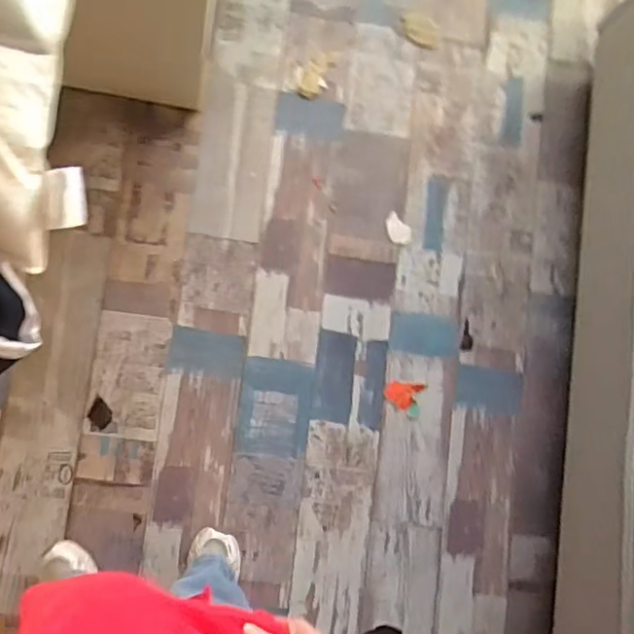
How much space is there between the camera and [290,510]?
3.992 ft

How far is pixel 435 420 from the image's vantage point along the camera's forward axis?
4.285 ft

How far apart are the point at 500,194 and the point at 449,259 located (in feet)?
0.632

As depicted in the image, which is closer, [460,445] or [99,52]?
[99,52]

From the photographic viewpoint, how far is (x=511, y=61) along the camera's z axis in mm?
1404

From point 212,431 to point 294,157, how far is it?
0.635 metres

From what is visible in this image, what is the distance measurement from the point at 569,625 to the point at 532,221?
2.838 feet

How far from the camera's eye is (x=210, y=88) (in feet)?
4.154

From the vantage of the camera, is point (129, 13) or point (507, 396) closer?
point (129, 13)

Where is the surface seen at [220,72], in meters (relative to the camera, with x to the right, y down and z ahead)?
(-0.217, -0.529, 1.274)

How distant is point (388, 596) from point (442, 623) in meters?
0.133

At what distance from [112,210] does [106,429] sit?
0.473m

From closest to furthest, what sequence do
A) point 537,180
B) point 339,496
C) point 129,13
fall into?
point 129,13 → point 339,496 → point 537,180

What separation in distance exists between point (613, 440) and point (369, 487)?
473mm

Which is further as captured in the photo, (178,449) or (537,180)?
(537,180)

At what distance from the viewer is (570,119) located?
139.6cm

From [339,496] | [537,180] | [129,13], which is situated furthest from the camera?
[537,180]

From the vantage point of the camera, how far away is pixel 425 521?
1.267m

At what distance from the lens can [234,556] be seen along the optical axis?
1129 mm

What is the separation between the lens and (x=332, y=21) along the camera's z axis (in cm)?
133.8

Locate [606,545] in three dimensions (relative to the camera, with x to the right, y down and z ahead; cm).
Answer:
(53.4, 43.2, 111.8)

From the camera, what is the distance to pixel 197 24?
111.1cm

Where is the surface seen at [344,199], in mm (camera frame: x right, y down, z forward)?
(56, -260, 1334)
